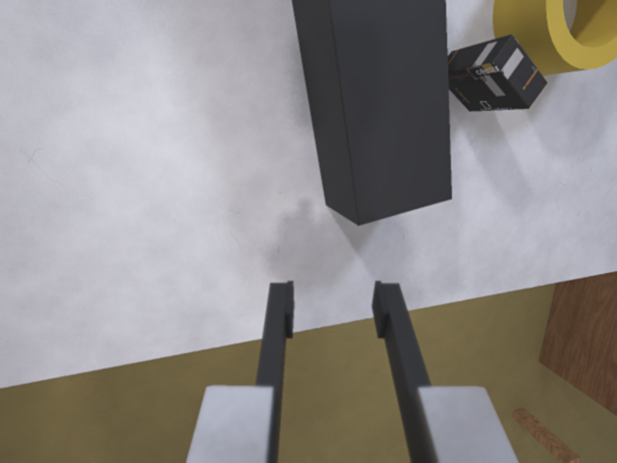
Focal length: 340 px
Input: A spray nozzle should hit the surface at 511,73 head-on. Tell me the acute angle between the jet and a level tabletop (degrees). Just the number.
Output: 89
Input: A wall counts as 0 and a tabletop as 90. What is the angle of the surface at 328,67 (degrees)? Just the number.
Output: 0
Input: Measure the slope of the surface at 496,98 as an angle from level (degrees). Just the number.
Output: 90
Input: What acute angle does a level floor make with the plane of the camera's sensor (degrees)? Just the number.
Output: 24
